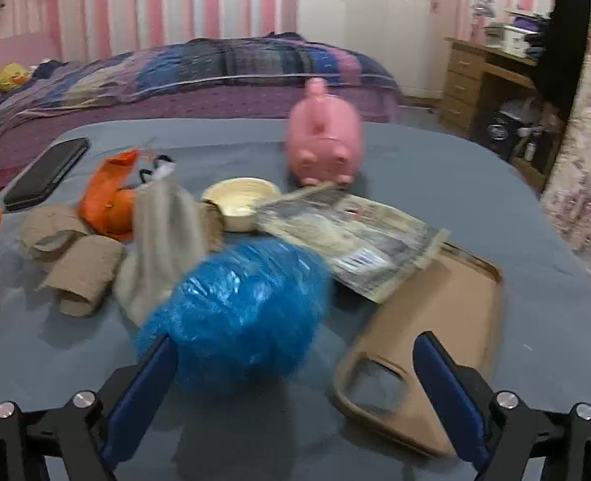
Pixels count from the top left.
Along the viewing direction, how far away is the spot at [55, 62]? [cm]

It's about 170.2 cm away.

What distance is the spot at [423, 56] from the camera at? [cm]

Looks like 237.8 cm.

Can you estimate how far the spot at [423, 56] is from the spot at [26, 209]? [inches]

It comes to 120.8 in.

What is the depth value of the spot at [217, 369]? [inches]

About 4.5 in.

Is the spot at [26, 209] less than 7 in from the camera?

no

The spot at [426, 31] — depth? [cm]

Maybe 223.1 cm.

